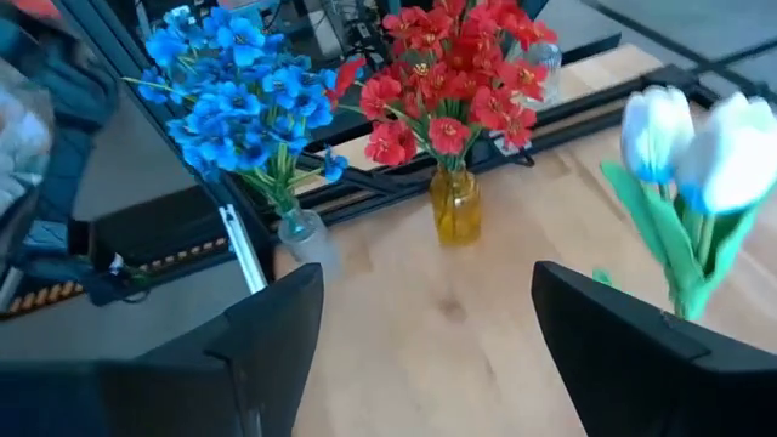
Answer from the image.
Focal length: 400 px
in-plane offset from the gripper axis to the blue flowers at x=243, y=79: left 13 centimeters and up 5 centimeters
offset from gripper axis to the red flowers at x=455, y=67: right 5 centimeters and up 6 centimeters
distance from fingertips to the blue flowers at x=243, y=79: 28 centimeters
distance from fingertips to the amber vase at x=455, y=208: 40 centimeters
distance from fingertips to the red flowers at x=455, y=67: 27 centimeters
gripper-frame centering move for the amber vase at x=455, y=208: right 8 centimeters and down 11 centimeters
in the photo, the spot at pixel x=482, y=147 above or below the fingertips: above
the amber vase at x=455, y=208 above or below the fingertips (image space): above
